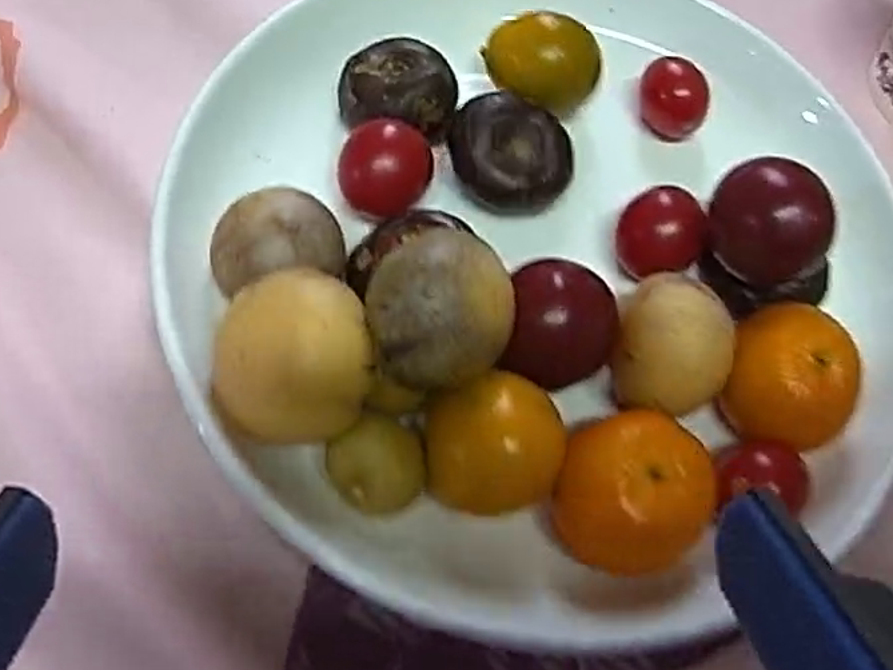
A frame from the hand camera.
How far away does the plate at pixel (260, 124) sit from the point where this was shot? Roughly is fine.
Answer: The plate at pixel (260, 124) sits about 27 cm away.
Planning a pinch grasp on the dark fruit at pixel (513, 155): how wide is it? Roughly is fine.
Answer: Just about 4 cm.
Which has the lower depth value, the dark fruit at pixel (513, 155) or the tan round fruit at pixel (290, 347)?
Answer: Looks like the tan round fruit.
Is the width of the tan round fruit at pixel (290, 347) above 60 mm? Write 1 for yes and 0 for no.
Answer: 0
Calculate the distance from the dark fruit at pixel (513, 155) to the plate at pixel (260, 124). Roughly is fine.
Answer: Straight line: 9 cm.
